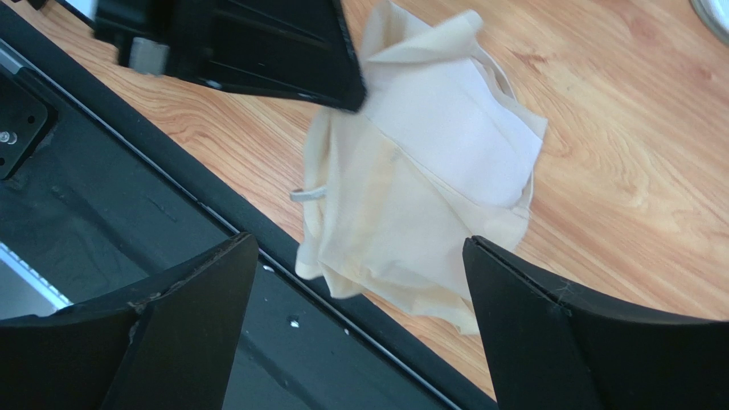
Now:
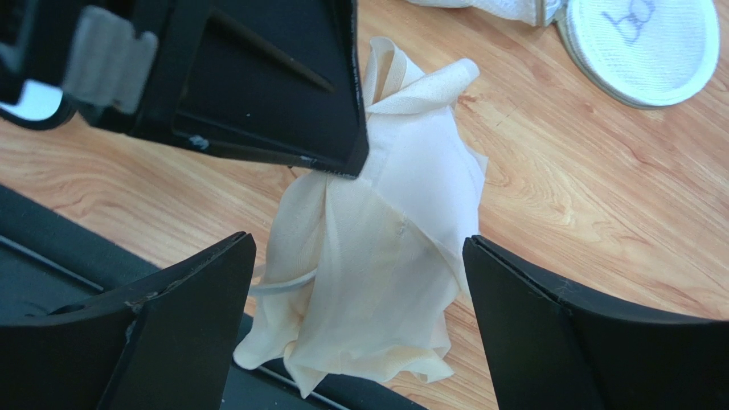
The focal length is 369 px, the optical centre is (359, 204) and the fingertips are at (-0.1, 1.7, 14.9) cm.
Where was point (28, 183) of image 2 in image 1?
[155, 114]
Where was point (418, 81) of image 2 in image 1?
[418, 33]
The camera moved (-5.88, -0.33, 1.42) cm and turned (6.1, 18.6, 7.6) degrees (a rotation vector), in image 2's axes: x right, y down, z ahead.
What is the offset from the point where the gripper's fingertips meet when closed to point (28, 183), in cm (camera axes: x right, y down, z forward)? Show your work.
In image 1: (155, 114)
Lens distortion: small
With the camera's turn undone = (155, 114) rotated by (-6.1, -18.6, -7.6) degrees = (-49, 179)
Disparity in x = -49 - 28 = -77 px
Pixels from centre = -49 - 359 = -408 px
Depth = (focal length · move right - pixels from centre · move ahead) / disparity = (369 · (-5.88) - (-408) · 1.42) / (-77) = (-2169.72 - (-579.36)) / (-77) = -1590.36 / (-77) = 20.7 cm
Right of the camera ≈ -18.9 cm
Down from the camera ≈ -1.2 cm
From the fingertips = (right, down, depth) - fingertips = (-18.9, -1.2, 20.7) - (-0.1, 1.7, 14.9) = (-18.8, -2.9, 5.8) cm
Would closing now pinch that exact spot? no
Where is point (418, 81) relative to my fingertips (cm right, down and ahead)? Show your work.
In image 1: (418, 33)
Lens distortion: small
With the camera's turn undone = (418, 33) rotated by (-6.1, -18.6, -7.6) degrees = (277, 79)
Disparity in x = 277 - 418 = -141 px
Pixels from centre = 277 - 359 = -82 px
Depth = (focal length · move right - pixels from centre · move ahead) / disparity = (369 · (-5.88) - (-82) · 1.42) / (-141) = (-2169.72 - (-116.44)) / (-141) = -2053.28 / (-141) = 14.6 cm
Right of the camera = (x - centre x) · depth / focal length = (418 - 359) · 14.6 / 369 = 2.3 cm
Down from the camera = (y - centre y) · depth / focal length = (81 - 204) · 14.6 / 369 = -4.9 cm
From the fingertips = (right, down, depth) - fingertips = (2.3, -4.9, 14.6) - (-0.1, 1.7, 14.9) = (2.4, -6.6, -0.3) cm
Would closing now pinch that exact spot? no
